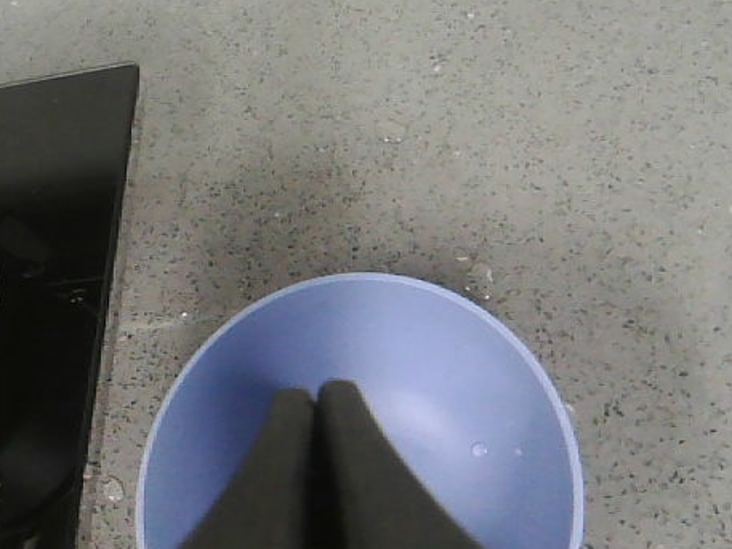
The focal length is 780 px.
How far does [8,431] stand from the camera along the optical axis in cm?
37.5

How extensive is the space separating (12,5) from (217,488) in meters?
0.395

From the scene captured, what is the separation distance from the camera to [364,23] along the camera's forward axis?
45.3cm

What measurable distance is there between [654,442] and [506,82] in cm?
19.5

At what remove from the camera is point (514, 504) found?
287 millimetres

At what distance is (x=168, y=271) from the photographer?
403mm

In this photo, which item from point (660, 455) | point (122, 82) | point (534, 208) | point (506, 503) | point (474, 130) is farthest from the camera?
point (122, 82)

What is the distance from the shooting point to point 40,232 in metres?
0.427

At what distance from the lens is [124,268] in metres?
0.409

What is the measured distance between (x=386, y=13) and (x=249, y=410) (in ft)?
0.831

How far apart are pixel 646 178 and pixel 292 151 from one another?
178 mm

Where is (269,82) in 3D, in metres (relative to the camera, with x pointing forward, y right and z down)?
(0.448, -0.056, -0.112)

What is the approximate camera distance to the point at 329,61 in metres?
0.445

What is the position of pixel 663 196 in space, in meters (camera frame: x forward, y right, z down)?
(0.367, 0.135, -0.036)

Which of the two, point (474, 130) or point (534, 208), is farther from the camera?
point (474, 130)

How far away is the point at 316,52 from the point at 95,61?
0.147 m

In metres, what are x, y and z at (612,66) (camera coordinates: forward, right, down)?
(0.404, 0.125, -0.106)

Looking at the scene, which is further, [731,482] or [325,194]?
[325,194]

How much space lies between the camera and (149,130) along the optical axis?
45.0 cm

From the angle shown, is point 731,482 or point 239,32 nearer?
point 731,482

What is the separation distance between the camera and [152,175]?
1.425ft

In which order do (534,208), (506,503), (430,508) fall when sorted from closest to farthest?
1. (430,508)
2. (506,503)
3. (534,208)
